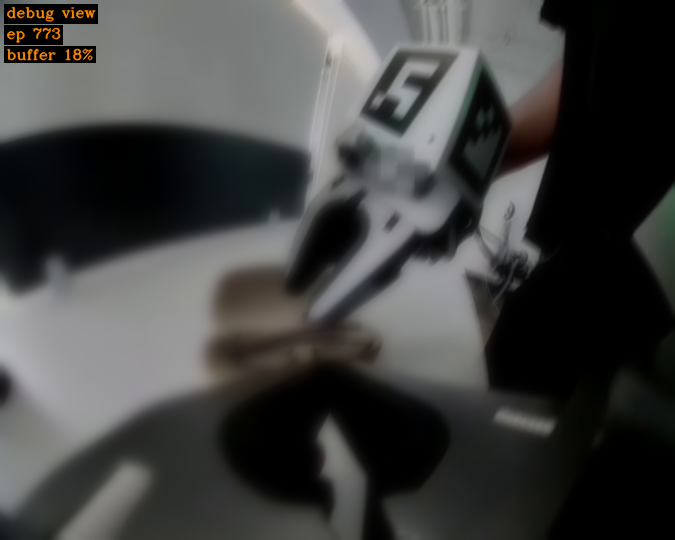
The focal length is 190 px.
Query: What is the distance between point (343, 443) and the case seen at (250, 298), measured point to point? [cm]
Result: 16.7
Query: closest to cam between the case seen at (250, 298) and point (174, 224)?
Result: case seen at (250, 298)
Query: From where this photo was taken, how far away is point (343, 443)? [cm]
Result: 11.7
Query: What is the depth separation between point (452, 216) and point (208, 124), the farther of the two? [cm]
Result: 31.7
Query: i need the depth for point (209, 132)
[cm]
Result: 28.8
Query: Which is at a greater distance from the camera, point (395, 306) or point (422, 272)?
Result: point (422, 272)
